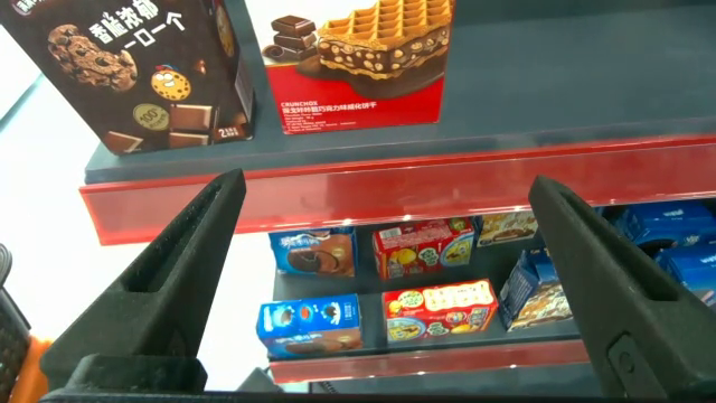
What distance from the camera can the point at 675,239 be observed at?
0.465 metres

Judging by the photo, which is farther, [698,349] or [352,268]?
[352,268]

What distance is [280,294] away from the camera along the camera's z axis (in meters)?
0.567

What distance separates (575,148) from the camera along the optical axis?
20.5cm

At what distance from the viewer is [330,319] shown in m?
0.459

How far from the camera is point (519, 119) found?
213 mm

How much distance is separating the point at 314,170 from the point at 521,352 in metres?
0.445

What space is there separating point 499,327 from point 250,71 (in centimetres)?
45.8

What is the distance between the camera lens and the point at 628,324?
78 mm

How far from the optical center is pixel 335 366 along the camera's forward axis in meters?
0.508

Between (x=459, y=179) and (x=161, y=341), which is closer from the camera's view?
(x=161, y=341)

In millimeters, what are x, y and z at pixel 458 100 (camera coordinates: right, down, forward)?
(63, -66, 226)

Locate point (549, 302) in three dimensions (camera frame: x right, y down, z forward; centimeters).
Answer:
(23.8, 11.8, 44.6)

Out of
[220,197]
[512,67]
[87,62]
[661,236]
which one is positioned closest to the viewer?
[220,197]

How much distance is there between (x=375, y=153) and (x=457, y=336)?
1.260 ft

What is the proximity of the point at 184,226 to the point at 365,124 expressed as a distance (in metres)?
0.137

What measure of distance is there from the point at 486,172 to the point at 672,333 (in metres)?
0.146

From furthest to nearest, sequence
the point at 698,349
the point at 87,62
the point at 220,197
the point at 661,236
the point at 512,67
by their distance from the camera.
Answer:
1. the point at 661,236
2. the point at 512,67
3. the point at 87,62
4. the point at 220,197
5. the point at 698,349

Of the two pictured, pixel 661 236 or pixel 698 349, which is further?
pixel 661 236

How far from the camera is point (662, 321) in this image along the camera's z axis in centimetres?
7.2

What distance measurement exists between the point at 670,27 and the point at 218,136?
1.077ft

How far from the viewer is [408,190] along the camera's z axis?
0.698 feet

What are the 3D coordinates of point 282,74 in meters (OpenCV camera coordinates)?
(-0.037, -0.066, 0.183)
